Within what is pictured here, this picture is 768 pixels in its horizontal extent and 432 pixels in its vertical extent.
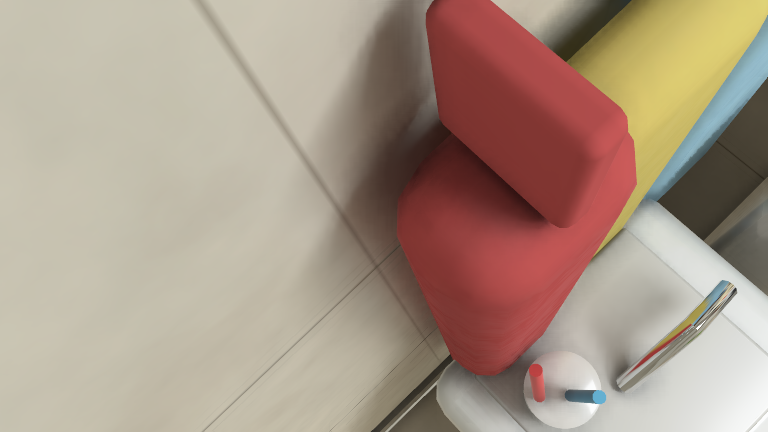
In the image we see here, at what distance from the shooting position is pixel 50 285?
32.4 cm

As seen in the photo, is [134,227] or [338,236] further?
[338,236]

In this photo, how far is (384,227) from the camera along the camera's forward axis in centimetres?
62.2

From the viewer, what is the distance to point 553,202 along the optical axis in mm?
388

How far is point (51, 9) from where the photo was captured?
21.9cm

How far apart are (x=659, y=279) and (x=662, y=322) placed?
2.53 inches

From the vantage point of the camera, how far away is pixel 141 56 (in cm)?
26.1

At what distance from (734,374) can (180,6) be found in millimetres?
1009

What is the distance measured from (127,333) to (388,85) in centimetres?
20.8

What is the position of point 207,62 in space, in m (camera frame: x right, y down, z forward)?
(-0.071, -0.062, 0.290)

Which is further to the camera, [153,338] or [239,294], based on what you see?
[239,294]

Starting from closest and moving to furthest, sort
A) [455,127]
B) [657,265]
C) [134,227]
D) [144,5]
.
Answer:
[144,5] < [134,227] < [455,127] < [657,265]

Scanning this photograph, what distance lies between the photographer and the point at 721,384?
1.030 meters

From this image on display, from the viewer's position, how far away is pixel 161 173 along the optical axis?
1.060 feet

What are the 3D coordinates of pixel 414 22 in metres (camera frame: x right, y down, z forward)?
(0.017, -0.105, 0.392)

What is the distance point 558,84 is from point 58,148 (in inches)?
8.06

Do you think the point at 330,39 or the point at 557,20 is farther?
the point at 557,20

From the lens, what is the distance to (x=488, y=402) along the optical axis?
1.070m

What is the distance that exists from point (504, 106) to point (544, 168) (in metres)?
0.041

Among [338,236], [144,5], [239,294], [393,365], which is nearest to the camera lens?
[144,5]

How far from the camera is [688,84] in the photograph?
1.773ft

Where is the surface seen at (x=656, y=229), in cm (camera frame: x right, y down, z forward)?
(41.8, 2.1, 110.8)

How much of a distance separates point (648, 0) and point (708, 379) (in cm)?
67.9
